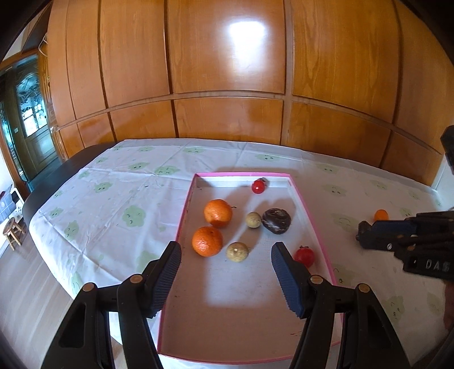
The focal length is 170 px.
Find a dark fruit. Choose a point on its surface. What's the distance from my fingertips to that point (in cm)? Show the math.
Where the fingertips would meet: at (225, 243), depth ≈ 13.1 cm
Dark fruit: at (277, 220), depth ≈ 23.7 cm
Forward = object depth - fingertip depth = 23.7 - 13.1 = 10.6 cm
Right of the fingertips ≈ 7.2 cm
Down from the fingertips ≈ -0.2 cm
Distance = √(forward² + right² + down²) = √(10.6² + 7.2² + (-0.2)²) = 12.8 cm
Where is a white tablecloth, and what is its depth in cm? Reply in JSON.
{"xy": [113, 204], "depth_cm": 31.6}
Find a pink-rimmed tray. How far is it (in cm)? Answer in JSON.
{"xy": [184, 216], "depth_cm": 24.9}
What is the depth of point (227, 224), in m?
0.250
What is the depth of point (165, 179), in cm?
37.3
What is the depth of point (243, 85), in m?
0.437
